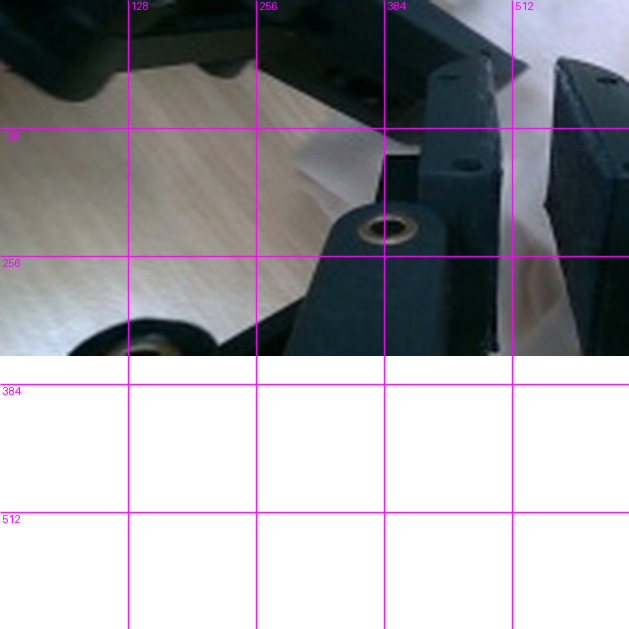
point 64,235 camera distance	15.5 cm
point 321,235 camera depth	14.4 cm
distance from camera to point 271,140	15.5 cm
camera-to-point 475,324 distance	7.3 cm
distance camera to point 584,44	11.5 cm
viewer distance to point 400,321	5.7 cm
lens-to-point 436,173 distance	7.0 cm
